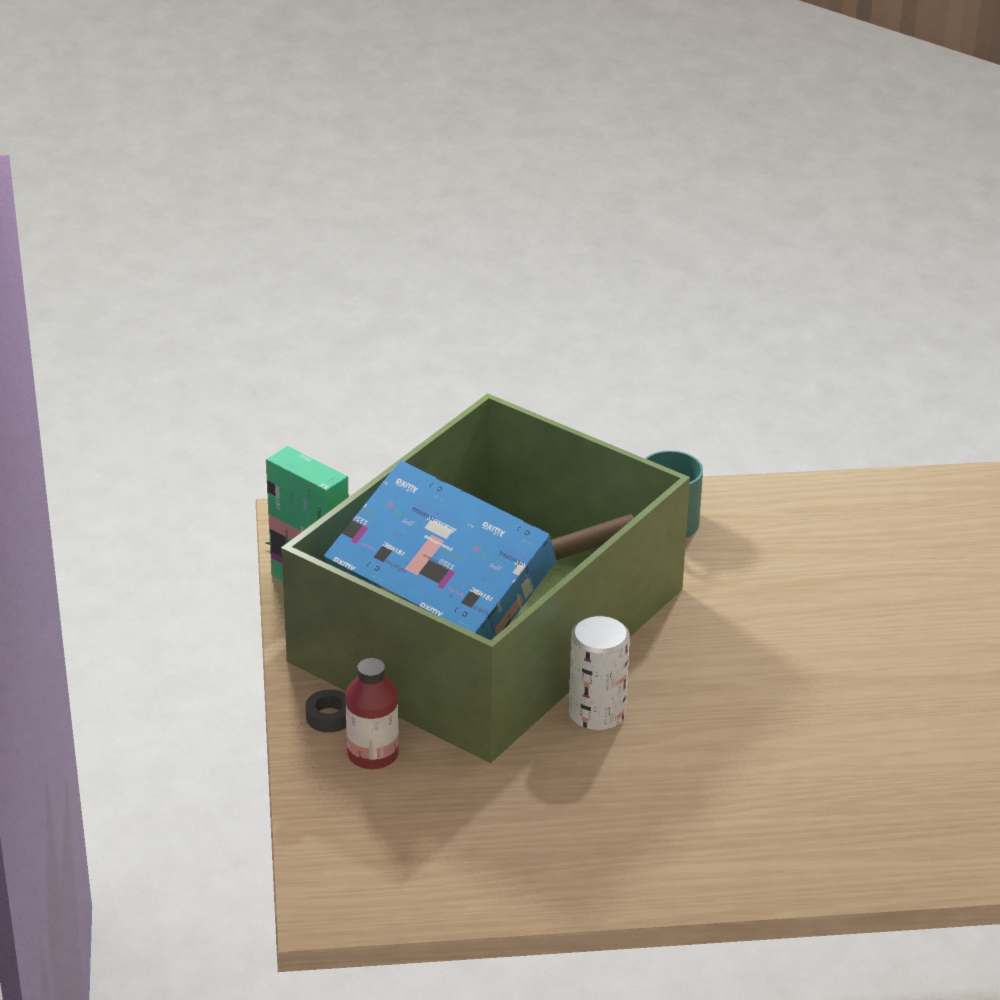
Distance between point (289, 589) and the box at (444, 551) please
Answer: 0.2 meters
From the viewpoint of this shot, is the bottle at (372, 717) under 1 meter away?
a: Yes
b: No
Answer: b
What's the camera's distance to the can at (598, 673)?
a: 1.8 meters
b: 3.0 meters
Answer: b
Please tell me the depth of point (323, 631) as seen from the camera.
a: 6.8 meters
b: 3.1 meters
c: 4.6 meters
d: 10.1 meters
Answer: b
